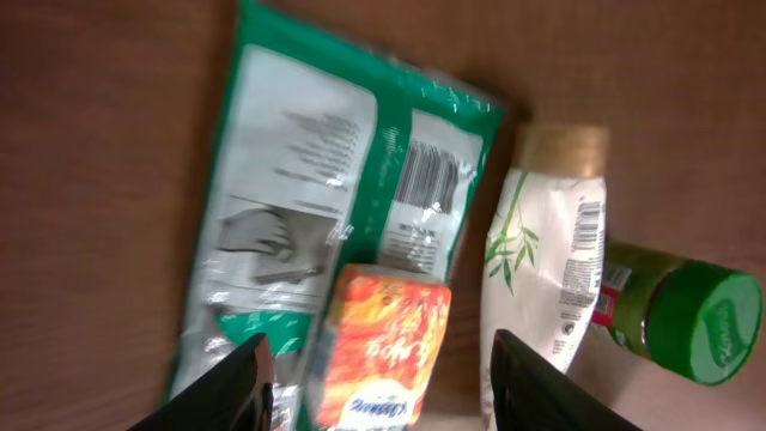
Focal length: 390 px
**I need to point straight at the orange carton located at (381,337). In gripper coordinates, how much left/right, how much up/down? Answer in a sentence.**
The sideways and vertical offset from the gripper's axis to the orange carton located at (381,337) is 0.1 cm to the left and 5.7 cm down.

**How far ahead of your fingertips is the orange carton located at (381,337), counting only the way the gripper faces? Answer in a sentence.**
Along where the gripper points, the separation between its tips and the orange carton located at (381,337) is 6.6 cm.

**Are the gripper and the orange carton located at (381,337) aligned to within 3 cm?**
no

